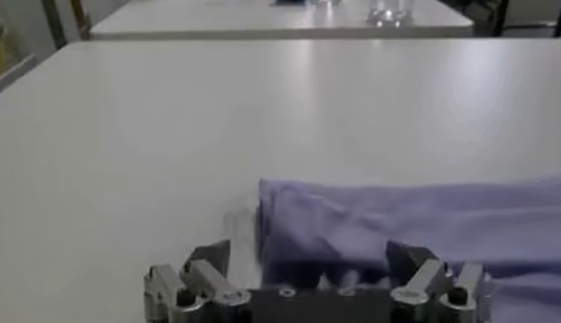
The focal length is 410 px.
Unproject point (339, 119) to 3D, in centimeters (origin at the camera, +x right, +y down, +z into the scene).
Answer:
(5.5, -3.9, 37.7)

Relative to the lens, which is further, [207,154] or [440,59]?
[440,59]

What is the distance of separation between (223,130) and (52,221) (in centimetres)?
15.2

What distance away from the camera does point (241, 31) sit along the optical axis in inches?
24.23

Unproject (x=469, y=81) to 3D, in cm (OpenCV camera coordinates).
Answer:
(20.4, -8.6, 44.0)

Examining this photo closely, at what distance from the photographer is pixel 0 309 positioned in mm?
215

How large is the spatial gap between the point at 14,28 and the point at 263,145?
0.56 meters

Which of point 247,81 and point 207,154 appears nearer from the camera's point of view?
point 207,154

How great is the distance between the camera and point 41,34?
171.3cm

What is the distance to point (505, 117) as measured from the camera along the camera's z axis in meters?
0.37

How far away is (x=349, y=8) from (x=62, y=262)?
621 millimetres

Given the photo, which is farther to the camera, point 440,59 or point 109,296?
point 440,59

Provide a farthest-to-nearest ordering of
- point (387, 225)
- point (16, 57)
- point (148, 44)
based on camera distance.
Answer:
point (16, 57) → point (148, 44) → point (387, 225)

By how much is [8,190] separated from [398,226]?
277mm

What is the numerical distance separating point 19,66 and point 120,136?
0.43 m

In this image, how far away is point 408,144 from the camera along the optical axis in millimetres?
338

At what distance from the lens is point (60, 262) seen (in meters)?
0.24

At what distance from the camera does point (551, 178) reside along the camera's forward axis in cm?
29.1

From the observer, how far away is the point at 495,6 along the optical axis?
347.6cm

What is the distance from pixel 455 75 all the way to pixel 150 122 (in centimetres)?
32.9

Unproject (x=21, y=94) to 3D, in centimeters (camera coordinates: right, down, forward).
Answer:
(-27.3, -7.1, 43.1)

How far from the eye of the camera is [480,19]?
3.45 metres

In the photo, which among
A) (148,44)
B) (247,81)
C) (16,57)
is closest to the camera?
(247,81)
